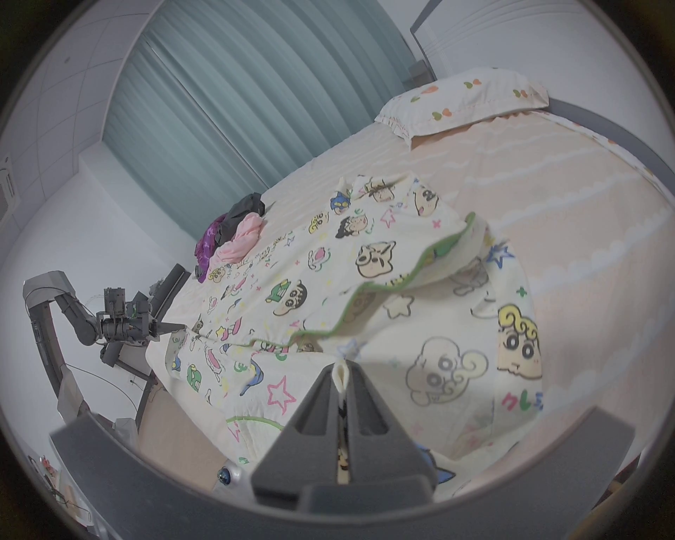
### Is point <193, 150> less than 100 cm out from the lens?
No.

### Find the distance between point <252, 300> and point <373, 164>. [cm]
39.8 cm.

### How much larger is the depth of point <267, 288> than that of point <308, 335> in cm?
12.7 cm.

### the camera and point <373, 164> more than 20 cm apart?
Yes.

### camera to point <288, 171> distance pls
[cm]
152.3 cm.

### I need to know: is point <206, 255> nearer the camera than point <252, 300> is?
No.

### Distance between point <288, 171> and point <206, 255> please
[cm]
120.8 cm.

